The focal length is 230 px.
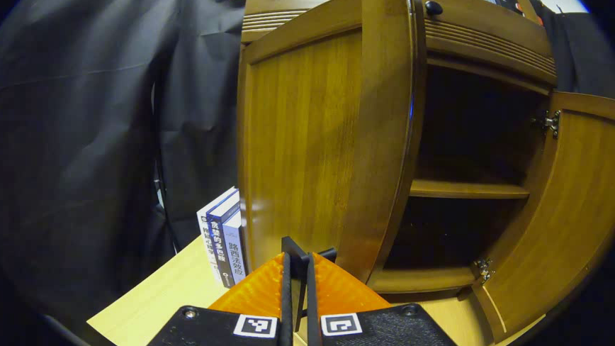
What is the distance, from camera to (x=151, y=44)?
0.429 m

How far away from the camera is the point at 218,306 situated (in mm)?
79

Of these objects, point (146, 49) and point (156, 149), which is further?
point (156, 149)

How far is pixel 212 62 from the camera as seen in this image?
0.577 meters

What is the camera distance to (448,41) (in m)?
0.210

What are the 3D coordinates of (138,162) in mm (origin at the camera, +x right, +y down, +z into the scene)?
(-493, -23, 530)

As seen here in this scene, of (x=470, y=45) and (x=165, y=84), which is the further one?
(x=165, y=84)

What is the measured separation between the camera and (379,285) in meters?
0.421

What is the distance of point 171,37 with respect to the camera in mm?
477

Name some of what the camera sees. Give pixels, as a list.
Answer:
- worktop (162, 305)

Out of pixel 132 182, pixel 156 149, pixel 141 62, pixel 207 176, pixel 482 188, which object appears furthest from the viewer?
pixel 207 176

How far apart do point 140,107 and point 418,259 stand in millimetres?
862

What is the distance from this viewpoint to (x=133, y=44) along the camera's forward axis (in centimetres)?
38.2

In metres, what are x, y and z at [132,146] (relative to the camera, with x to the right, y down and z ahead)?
(-0.482, -0.070, 0.487)

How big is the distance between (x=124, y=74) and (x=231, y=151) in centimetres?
44.4

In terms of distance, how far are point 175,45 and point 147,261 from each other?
0.875m

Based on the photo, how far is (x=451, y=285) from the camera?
1.259ft

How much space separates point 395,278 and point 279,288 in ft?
1.476
